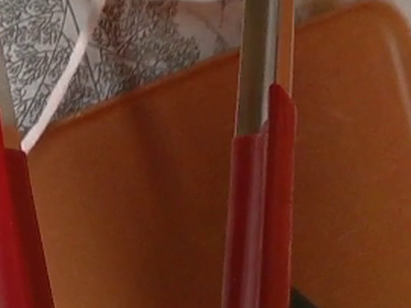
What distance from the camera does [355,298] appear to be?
34.9 cm

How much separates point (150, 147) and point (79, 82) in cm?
4.4

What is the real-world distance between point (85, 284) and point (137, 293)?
0.026 m

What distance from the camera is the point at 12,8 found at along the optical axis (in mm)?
232

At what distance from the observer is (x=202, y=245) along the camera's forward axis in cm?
28.8

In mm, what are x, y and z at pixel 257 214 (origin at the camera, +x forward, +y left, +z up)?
(83, -7, -8)

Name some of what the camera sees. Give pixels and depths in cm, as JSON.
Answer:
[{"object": "tray", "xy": [157, 246], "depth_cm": 27.4}]

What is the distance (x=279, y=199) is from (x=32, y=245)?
3.5 centimetres

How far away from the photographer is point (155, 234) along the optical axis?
27.3cm

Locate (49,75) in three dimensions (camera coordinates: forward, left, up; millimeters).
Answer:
(243, 66, 33)

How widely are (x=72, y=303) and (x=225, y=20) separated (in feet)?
0.497

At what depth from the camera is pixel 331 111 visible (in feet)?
1.081

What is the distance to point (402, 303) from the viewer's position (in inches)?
14.62

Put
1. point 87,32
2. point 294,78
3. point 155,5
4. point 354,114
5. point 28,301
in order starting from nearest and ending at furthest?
1. point 28,301
2. point 87,32
3. point 155,5
4. point 294,78
5. point 354,114

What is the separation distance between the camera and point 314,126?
32.3 cm

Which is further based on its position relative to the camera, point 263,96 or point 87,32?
point 87,32

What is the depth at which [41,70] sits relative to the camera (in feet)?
0.791

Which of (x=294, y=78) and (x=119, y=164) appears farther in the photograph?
(x=294, y=78)
